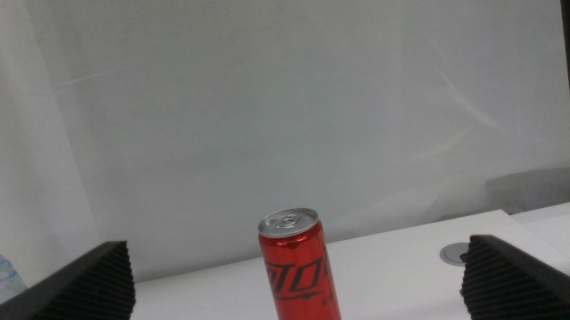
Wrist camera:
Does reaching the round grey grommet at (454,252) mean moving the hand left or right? Right
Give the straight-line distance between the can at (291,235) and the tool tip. 184mm
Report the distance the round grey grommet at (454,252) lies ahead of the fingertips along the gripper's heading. 337mm
